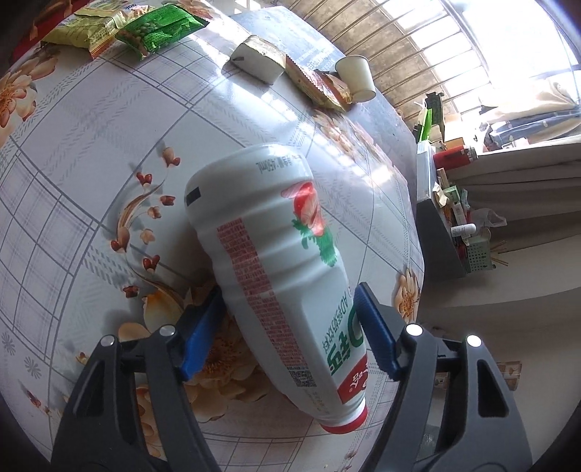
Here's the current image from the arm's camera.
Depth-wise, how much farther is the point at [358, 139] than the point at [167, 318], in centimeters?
22.0 centimeters

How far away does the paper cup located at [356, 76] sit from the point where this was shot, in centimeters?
32.9 centimeters

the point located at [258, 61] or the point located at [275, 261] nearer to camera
the point located at [275, 261]

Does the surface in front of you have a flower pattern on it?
Yes, it is decorated with flowers.

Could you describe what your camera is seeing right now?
A white cylindrical container with green and red printing lies on a floral-patterned tiled surface in front of my dark gripper fingers, with small packets, a cup and a cluttered container farther back.

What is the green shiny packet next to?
A gold-coloured packet

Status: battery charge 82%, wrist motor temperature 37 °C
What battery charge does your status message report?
82%

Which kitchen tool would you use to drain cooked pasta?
A colander

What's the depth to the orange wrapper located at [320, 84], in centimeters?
26.0 centimeters

